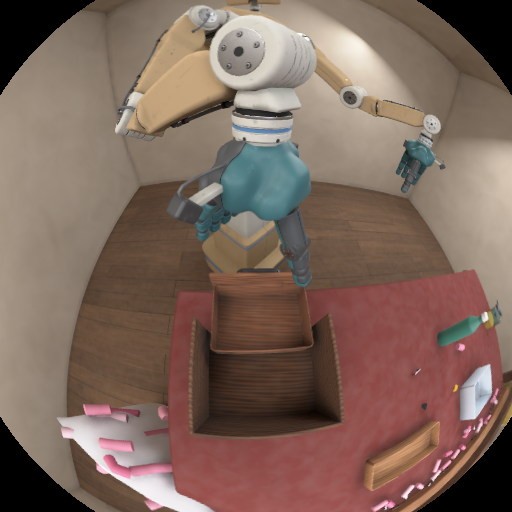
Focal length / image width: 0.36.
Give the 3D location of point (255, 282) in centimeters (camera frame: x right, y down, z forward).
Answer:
(-0.1, 5.9, 40.2)

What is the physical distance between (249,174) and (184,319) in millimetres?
410

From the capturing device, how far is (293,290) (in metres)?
0.439

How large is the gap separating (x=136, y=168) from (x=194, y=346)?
257.3cm

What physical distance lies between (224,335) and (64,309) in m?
1.614

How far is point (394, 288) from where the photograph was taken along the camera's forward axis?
0.501 meters

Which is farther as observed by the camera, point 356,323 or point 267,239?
point 267,239

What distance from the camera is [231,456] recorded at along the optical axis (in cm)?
22.8

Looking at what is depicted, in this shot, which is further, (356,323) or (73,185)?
(73,185)

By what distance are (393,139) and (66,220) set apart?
371.1 centimetres

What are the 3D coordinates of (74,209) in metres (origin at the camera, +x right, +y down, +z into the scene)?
(-1.607, -0.412, 0.999)

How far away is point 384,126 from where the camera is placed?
1.461m

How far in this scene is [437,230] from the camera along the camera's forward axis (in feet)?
5.786

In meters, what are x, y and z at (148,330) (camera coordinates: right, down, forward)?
(-0.760, 0.526, 1.057)

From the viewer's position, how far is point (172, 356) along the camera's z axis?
1.216 ft

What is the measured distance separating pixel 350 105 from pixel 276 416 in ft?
3.345

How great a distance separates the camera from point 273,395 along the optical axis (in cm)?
32.5

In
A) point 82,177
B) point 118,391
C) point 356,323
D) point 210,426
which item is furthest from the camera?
point 82,177

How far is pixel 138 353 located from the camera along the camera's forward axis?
0.948m

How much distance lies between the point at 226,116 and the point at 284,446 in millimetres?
2343

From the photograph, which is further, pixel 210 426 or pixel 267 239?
pixel 267 239

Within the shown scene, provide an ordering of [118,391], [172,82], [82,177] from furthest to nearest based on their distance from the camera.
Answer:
[82,177], [118,391], [172,82]

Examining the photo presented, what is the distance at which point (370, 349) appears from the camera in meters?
0.388
